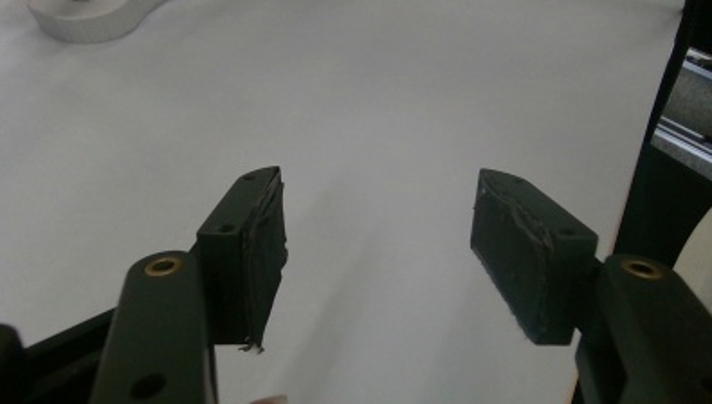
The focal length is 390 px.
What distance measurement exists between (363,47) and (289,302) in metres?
0.165

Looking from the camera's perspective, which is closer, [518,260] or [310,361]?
[518,260]

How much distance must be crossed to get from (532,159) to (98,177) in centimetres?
22.6

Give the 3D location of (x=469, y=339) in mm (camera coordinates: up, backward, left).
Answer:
(-60, -170, -50)

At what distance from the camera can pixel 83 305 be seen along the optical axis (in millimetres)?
156

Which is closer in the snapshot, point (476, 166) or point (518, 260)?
point (518, 260)

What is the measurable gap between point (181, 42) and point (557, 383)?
0.866 ft

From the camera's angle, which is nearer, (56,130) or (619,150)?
(56,130)

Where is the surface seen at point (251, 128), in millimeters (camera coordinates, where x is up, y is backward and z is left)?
(39, -207, 55)

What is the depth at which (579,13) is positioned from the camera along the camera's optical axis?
296 millimetres

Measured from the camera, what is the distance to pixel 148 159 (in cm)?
19.1

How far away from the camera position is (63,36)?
0.217 meters

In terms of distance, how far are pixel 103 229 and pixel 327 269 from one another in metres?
0.101

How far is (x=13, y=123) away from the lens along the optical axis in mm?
191

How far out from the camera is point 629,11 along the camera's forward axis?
30.6cm

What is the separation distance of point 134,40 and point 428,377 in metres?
0.239

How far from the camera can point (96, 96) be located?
20.5 centimetres

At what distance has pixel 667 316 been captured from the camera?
6.1cm

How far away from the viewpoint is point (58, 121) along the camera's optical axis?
0.639 ft

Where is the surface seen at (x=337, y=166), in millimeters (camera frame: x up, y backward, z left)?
(18, -203, 9)

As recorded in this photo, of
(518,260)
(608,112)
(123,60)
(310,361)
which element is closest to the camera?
(518,260)

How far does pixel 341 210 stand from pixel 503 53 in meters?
0.165

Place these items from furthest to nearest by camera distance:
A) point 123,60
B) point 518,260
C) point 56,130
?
point 123,60 > point 56,130 > point 518,260
